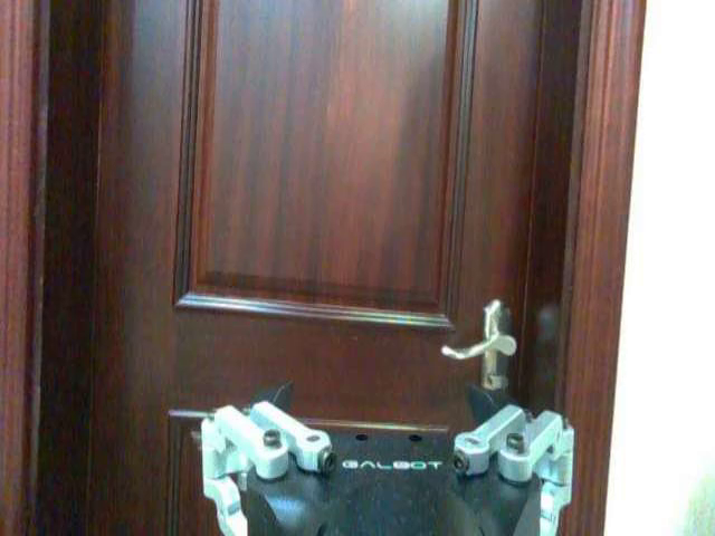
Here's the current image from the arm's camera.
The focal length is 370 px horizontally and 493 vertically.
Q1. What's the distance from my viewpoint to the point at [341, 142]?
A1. 579 millimeters.

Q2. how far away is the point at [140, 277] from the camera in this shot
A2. 553 millimeters.

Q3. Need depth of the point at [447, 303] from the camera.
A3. 595 millimeters.

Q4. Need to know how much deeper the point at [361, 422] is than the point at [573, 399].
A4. 91 millimeters.

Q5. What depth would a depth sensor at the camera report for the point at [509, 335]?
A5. 593 millimeters.

